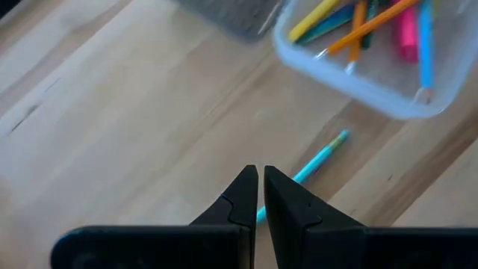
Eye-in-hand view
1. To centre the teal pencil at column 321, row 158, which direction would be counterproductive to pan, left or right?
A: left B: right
A
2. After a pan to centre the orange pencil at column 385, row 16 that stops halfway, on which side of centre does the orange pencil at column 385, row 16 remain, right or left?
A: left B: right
B
